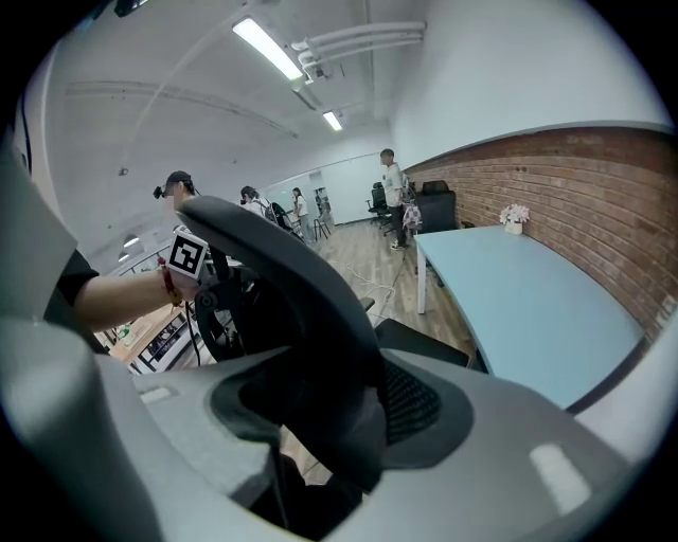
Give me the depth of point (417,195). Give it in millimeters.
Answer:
Roughly 1959mm.
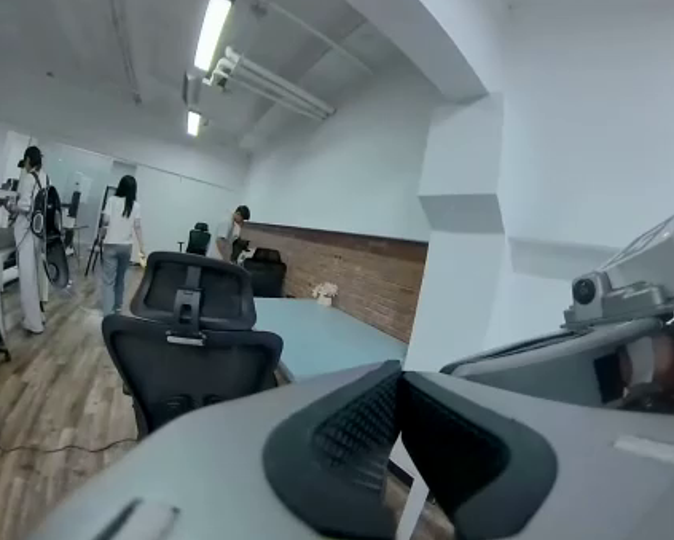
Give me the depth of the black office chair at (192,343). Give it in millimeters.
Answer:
Roughly 630mm.
